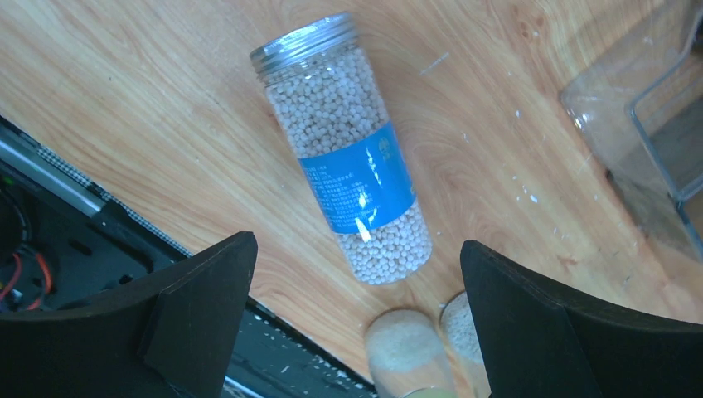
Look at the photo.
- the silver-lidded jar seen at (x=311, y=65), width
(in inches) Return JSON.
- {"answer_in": 2.1}
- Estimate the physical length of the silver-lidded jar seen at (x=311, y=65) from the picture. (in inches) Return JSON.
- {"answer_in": 5.8}
